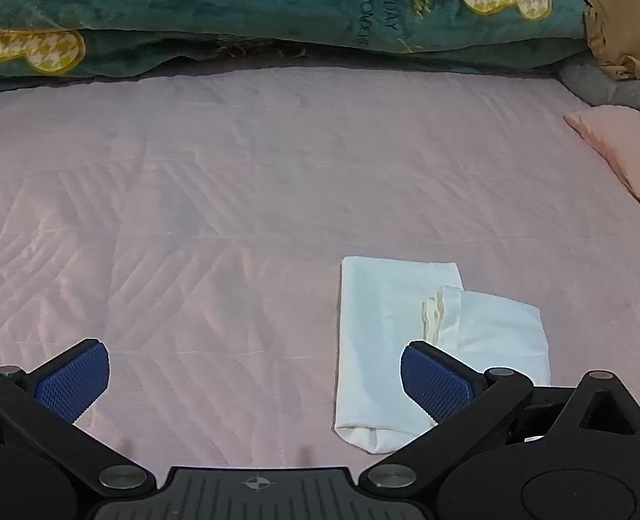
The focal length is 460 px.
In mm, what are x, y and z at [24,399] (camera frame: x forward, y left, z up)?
(75, 58, -29)

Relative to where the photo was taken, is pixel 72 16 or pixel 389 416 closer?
pixel 389 416

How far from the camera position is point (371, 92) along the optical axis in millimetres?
699

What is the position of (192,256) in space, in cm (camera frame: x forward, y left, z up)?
(40.5, 11.5, 0.2)

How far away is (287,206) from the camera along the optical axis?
0.47 meters

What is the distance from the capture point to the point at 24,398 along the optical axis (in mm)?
75

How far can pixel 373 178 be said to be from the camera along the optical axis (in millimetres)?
534

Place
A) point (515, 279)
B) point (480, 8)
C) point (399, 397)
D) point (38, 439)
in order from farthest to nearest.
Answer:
point (480, 8) > point (515, 279) > point (399, 397) > point (38, 439)

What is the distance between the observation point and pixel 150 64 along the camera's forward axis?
2.018 ft

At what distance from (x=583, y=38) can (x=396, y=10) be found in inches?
18.90

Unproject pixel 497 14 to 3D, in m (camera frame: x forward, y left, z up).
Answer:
(0.710, -0.342, 0.440)

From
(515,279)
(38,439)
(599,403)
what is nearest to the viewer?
(38,439)

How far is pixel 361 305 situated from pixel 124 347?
19.6cm

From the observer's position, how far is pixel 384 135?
610mm

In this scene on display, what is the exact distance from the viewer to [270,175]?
0.51 meters

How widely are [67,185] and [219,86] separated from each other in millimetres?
298

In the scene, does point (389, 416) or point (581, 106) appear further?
point (581, 106)

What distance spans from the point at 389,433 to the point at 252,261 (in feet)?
0.65

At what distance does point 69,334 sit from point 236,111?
1.279ft

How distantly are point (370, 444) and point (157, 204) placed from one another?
0.31m

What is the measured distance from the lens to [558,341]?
0.40m

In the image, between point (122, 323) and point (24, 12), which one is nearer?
point (122, 323)

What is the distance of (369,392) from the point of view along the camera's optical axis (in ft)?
1.07
